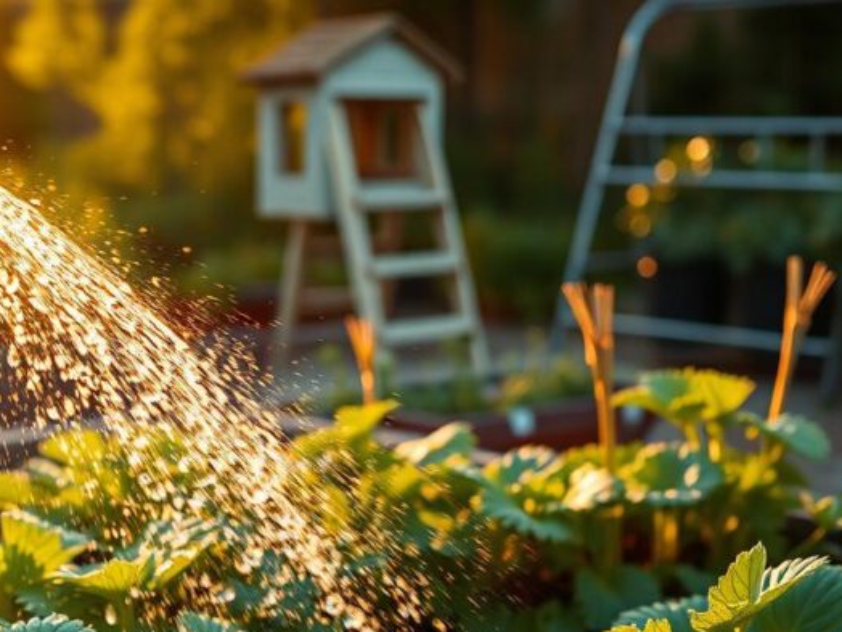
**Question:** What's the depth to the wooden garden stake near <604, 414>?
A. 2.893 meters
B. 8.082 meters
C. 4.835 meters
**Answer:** A

